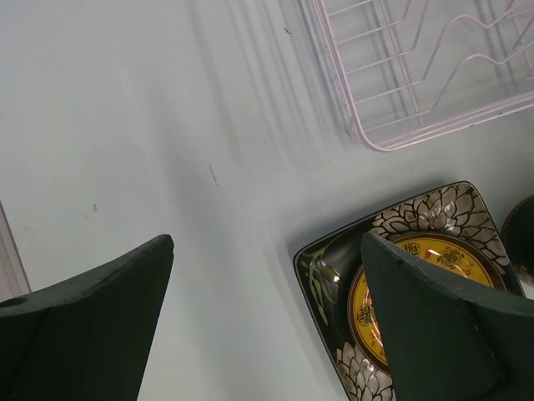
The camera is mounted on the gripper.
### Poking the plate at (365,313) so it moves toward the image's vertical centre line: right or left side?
Right

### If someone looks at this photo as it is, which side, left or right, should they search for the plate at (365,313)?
Right

